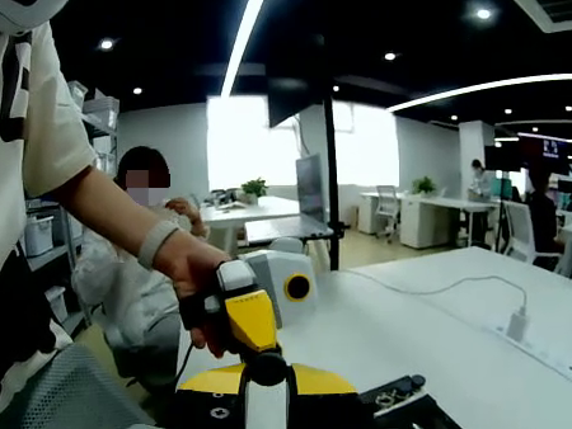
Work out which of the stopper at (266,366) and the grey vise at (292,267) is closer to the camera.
the stopper
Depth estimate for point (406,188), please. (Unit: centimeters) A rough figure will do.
520cm
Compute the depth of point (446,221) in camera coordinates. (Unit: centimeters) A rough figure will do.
369cm
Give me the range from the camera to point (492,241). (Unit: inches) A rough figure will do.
137in
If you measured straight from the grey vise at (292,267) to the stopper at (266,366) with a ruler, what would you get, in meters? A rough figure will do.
0.15m
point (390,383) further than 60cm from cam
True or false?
false
